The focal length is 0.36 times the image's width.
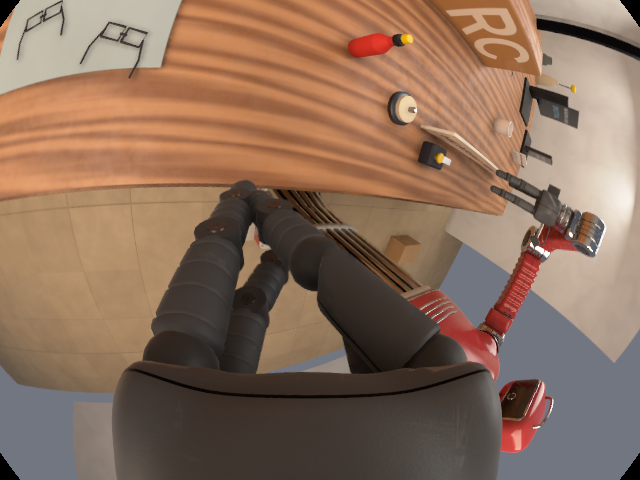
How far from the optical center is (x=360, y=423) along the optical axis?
25 mm

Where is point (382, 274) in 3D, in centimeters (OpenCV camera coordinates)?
(18.5, 10.2, 66.5)

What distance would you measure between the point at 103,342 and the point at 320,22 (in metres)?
2.41

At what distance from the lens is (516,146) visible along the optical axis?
1.19m

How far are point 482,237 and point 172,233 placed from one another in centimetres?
316.8

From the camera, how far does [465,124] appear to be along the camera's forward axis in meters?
0.76

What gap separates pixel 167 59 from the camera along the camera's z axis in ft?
0.87

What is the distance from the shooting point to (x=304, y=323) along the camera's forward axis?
7.576 ft

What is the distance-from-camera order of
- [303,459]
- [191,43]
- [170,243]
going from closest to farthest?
[303,459]
[191,43]
[170,243]

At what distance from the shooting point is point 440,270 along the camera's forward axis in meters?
3.56

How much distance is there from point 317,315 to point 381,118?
6.963ft

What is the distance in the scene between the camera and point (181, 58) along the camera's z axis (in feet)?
0.91

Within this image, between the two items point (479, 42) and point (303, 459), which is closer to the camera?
point (303, 459)

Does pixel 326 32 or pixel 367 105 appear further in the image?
pixel 367 105

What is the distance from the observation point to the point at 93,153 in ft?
0.88

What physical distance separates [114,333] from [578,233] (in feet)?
8.20

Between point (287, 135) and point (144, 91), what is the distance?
12.60 inches

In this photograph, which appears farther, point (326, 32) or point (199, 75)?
point (326, 32)

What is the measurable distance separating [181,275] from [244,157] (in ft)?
1.48

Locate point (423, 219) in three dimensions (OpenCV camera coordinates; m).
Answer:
(1.192, -0.236, 2.478)

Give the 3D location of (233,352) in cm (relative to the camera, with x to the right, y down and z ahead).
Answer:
(-3.2, 4.1, 7.4)

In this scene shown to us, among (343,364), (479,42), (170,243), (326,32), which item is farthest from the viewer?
(343,364)

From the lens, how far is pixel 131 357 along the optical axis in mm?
1404
